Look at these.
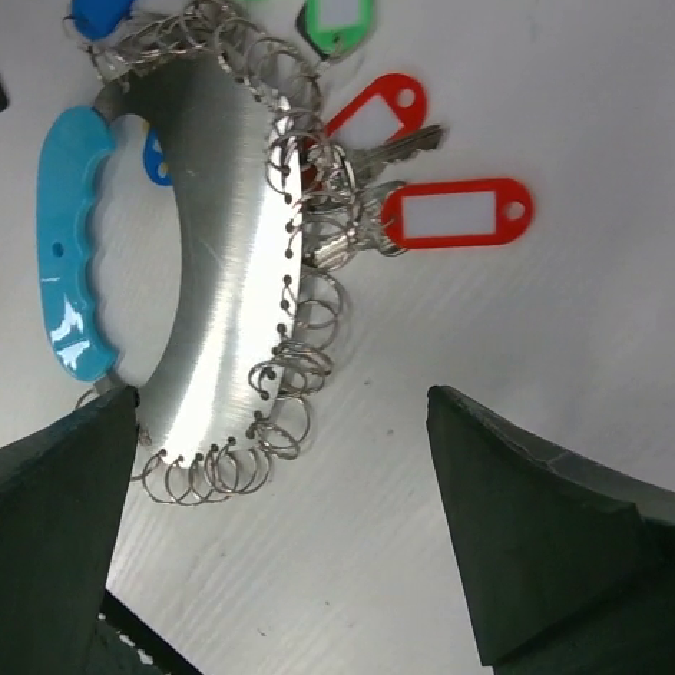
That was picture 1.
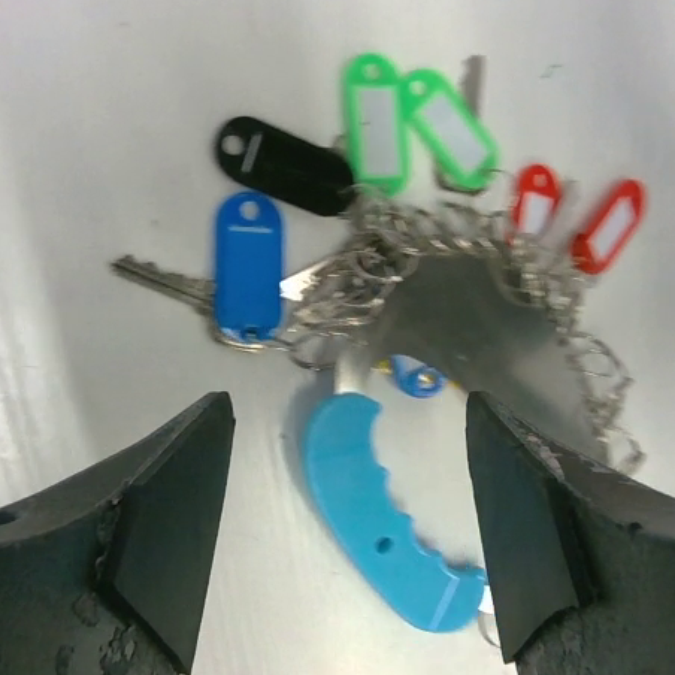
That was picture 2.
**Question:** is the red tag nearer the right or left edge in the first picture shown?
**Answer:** Right.

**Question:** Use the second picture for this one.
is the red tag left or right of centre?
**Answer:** Right.

